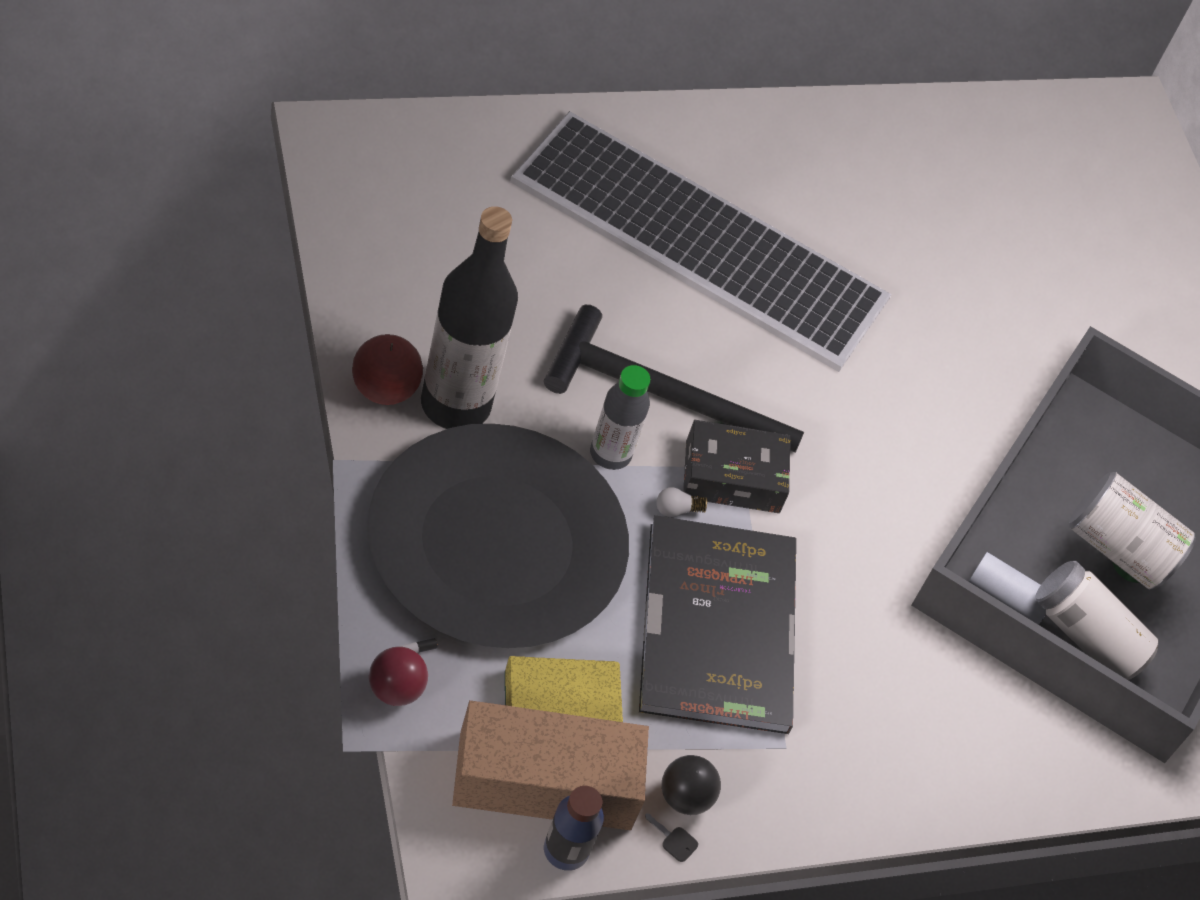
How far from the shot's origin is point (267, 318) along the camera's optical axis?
3216mm

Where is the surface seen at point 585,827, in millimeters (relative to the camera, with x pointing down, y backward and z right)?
(341, -2003, -13)

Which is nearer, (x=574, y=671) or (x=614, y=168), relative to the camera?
(x=574, y=671)

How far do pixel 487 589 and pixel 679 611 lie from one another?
0.19 metres

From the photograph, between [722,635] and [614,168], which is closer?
[722,635]

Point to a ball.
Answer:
(691, 785)

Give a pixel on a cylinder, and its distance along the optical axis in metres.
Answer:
(1008, 587), 2.289 metres

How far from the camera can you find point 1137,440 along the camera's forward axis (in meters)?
2.48

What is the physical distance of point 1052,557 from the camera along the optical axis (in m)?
2.37

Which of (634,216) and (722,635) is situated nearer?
(722,635)

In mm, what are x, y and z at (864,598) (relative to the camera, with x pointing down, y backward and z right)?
(154, -2300, 274)

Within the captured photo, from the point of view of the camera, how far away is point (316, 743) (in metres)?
2.85

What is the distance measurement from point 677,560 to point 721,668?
0.13 m

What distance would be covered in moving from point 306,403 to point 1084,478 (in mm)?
1187

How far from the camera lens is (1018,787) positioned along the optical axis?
2206mm

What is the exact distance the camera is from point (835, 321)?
2482mm

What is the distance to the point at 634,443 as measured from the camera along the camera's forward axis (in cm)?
230.5

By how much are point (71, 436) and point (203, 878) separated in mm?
676

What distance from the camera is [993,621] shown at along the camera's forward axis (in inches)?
88.54
